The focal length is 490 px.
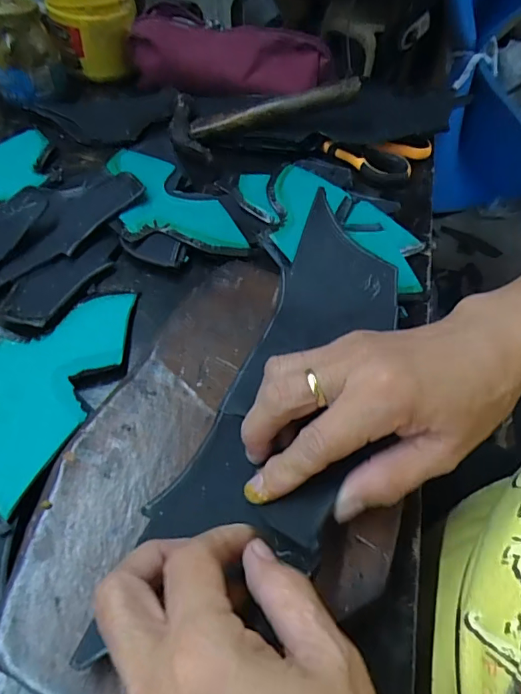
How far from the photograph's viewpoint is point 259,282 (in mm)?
357

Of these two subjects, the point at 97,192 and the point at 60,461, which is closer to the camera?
the point at 60,461

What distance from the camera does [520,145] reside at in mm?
1618

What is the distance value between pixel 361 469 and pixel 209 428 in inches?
3.49

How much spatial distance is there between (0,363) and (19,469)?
0.274 ft

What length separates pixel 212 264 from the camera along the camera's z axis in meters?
0.388

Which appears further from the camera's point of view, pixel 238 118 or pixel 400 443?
pixel 238 118

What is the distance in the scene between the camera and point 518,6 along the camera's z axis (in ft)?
4.165

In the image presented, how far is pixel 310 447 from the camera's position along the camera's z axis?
23.0 centimetres

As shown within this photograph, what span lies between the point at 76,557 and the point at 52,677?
1.86 inches

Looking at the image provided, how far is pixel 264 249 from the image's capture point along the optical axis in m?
0.399

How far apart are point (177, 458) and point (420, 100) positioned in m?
0.478

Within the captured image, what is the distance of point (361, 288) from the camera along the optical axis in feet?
1.118

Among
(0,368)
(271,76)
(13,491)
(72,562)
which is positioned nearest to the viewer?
(72,562)

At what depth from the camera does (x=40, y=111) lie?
505 mm

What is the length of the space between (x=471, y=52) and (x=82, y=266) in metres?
1.521

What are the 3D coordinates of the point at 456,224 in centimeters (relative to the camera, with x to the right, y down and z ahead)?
(65.6, -41.0, 164.0)

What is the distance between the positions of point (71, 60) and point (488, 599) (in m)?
0.637

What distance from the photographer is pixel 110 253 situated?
384mm

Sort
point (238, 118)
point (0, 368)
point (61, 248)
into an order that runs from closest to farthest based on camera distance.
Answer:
1. point (0, 368)
2. point (61, 248)
3. point (238, 118)

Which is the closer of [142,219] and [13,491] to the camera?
[13,491]

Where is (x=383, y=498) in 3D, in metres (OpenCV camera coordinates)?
(0.058, 0.071, 0.230)

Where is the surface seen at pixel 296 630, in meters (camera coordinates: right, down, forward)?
(0.012, 0.099, 0.171)
